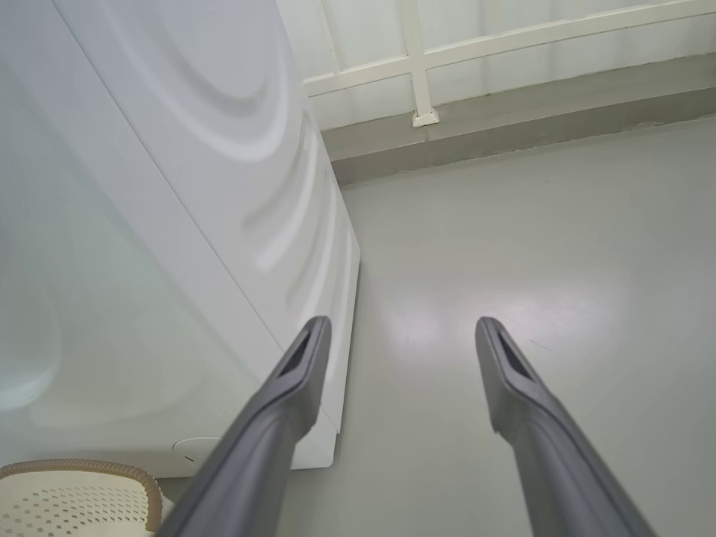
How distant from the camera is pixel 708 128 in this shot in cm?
74.7

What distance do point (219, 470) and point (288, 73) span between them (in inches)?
20.69

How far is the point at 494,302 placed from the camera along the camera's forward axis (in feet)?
1.93

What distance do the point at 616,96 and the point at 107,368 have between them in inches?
44.04

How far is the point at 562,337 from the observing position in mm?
503

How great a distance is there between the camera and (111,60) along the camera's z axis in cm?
21.3

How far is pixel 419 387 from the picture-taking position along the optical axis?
51.6 cm

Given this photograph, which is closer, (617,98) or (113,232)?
(113,232)

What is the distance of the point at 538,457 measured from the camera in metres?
0.06

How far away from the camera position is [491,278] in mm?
627

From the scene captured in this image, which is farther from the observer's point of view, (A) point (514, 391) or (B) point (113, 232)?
(B) point (113, 232)

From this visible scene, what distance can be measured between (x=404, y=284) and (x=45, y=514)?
1.933ft

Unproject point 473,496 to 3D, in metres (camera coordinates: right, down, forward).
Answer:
(0.129, 0.254, 0.396)

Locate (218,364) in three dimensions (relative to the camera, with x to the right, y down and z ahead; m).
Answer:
(-0.107, 0.075, 0.297)

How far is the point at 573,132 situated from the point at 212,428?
3.215 ft

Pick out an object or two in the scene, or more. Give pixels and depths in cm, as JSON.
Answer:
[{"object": "white railing", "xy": [421, 60], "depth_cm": 89.9}]

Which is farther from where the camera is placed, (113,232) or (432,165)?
(432,165)

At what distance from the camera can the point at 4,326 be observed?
313mm
